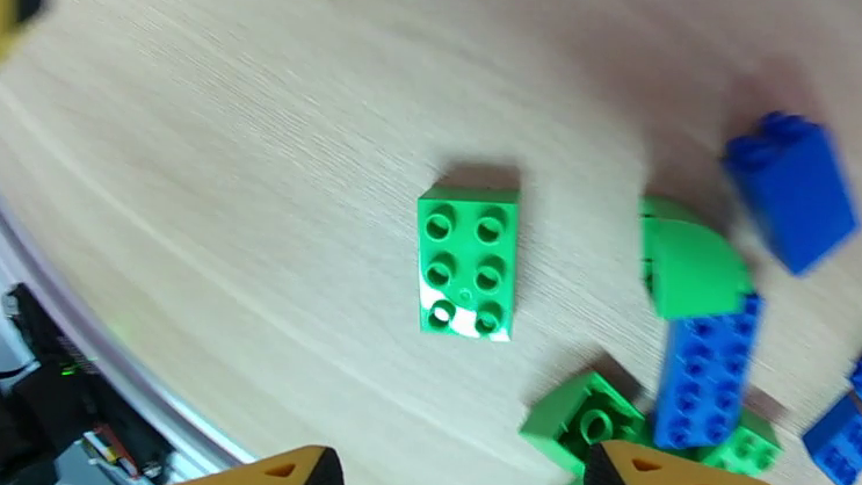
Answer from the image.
If this image were displayed mirrored, would the blue block at (783,168) show up on the left or right half? left
If the image were rotated 90 degrees counterclockwise, would the blue block at (783,168) be below or above the green lego at (468,227)? above
